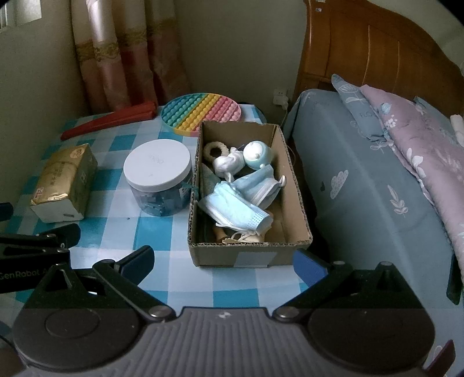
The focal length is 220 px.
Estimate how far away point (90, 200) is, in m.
0.32
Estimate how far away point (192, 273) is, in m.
0.26
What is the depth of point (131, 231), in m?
0.29
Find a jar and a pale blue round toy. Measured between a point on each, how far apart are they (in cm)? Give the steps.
Jar: pixel (158, 166), depth: about 27.3 cm
Pale blue round toy: pixel (258, 155), depth: about 31.3 cm
Difference across the image: about 13.8 cm
Depth difference = 31.3 - 27.3 = 4.0 cm
Straight-line distance = sqrt(difference across the image^2 + depth difference^2) = sqrt(13.8^2 + 4.0^2) = 14.4 cm
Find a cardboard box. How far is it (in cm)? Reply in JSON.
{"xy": [60, 197], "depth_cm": 24.8}
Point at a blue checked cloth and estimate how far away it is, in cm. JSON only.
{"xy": [115, 227], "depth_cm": 29.0}
